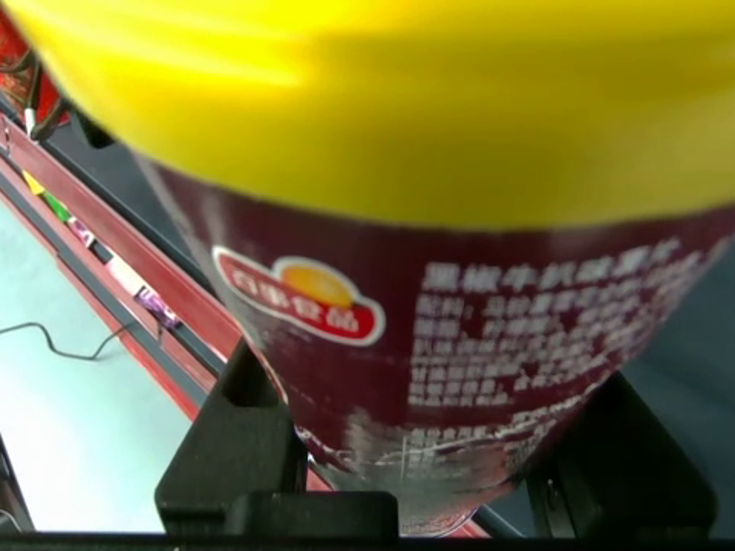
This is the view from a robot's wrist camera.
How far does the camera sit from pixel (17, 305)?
1.55 meters.

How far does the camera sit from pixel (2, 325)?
1.52 meters.

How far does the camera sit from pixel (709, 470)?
0.26 meters.

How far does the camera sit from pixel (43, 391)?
1.37 meters.

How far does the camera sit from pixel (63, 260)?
1.57 meters.

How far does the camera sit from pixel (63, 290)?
1.56 meters.

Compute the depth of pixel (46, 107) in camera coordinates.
0.49 meters.

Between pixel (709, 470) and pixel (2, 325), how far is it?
1.80 meters.

